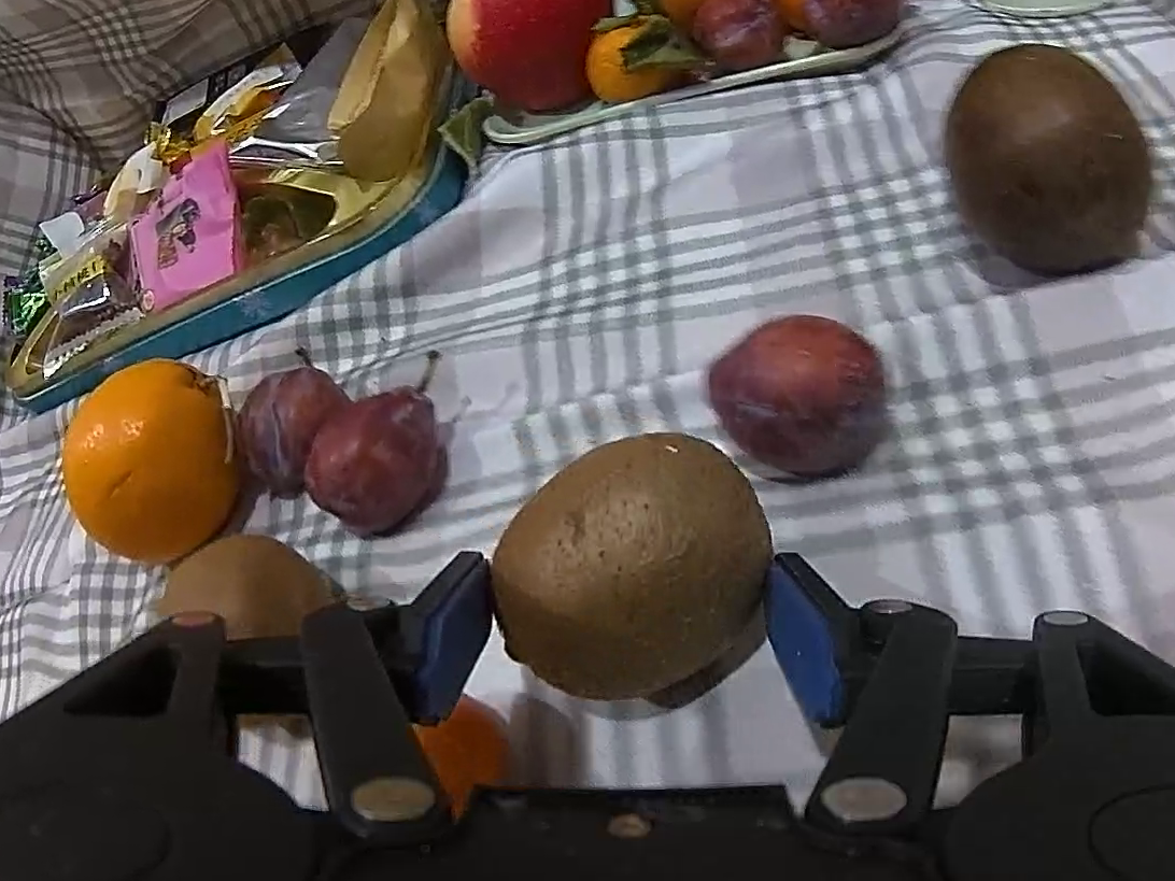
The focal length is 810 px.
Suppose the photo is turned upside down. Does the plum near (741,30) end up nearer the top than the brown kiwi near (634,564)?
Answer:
no
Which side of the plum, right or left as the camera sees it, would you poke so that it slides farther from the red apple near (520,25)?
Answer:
left
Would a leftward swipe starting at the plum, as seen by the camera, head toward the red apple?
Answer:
yes
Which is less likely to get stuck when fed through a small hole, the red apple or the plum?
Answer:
the plum
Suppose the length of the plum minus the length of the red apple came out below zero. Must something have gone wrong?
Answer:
no
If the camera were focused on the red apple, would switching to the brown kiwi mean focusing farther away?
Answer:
no
